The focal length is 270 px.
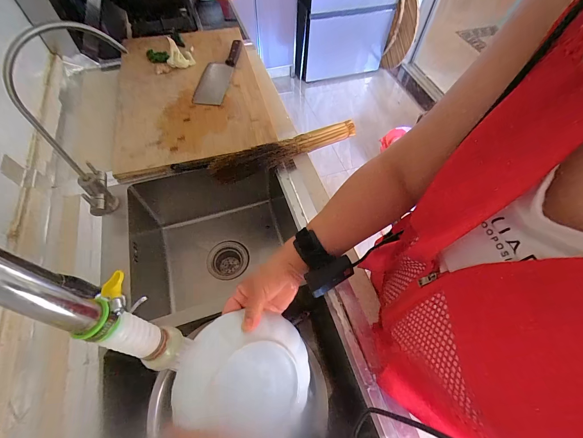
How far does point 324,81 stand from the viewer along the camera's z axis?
7.636 feet

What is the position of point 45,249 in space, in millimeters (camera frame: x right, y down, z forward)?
(-526, 65, 583)

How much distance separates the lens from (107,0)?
1016mm

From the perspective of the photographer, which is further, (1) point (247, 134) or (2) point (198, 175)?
(1) point (247, 134)

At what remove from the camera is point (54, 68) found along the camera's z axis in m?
0.839

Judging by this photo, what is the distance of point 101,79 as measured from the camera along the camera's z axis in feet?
2.899

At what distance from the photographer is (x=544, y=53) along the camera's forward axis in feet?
0.626

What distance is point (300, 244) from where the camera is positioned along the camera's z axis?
1.346 ft

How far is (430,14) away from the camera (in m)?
2.159

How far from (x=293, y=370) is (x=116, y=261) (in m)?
0.473

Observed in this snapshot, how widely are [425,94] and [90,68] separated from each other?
7.727ft

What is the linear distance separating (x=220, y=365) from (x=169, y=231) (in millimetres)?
508

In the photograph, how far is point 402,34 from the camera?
202.7cm

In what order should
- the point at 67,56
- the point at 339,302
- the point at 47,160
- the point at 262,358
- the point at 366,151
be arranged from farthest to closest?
the point at 366,151, the point at 67,56, the point at 47,160, the point at 339,302, the point at 262,358

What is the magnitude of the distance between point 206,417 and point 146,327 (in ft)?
0.519

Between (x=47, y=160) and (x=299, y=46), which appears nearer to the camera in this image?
(x=47, y=160)

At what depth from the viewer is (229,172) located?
0.628m

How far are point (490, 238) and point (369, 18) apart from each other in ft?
8.725

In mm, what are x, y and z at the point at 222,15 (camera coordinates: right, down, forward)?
(-280, -825, 1113)

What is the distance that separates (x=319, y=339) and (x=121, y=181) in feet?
1.919

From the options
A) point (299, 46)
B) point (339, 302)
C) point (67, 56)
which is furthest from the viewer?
point (299, 46)

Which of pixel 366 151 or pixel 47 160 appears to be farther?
pixel 366 151

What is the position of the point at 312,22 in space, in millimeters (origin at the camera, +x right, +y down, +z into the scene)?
(142, -1340, 1867)
